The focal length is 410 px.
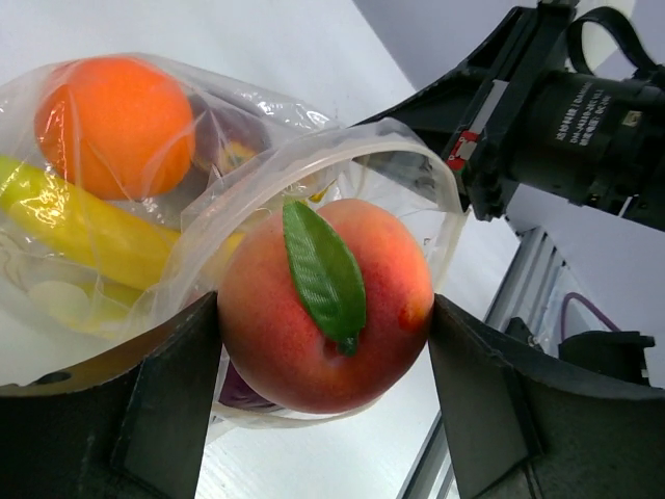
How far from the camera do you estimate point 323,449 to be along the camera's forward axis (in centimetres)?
31.0

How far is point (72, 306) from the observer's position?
0.233 m

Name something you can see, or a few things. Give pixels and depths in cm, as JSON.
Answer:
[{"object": "peach", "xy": [275, 338], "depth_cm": 11.4}, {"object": "zip-top bag", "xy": [421, 166], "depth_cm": 21.4}]

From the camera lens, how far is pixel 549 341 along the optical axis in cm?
55.4

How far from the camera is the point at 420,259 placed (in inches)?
5.11

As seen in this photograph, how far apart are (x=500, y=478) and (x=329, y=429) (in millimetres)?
254

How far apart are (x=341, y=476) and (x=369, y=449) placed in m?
0.034

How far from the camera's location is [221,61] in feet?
1.233

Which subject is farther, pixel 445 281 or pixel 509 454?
pixel 445 281

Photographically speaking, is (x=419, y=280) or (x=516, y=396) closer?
(x=516, y=396)

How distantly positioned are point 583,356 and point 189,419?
38.1 centimetres

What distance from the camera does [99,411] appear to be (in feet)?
0.215

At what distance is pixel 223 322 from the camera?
125 millimetres

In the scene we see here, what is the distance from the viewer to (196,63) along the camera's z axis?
14.11 inches

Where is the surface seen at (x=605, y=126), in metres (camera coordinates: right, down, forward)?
(0.115, -0.054, 0.170)

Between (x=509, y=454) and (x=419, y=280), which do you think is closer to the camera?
(x=509, y=454)

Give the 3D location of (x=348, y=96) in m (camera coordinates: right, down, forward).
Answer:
(0.017, -0.183, 0.472)

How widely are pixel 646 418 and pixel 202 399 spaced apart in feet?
0.346
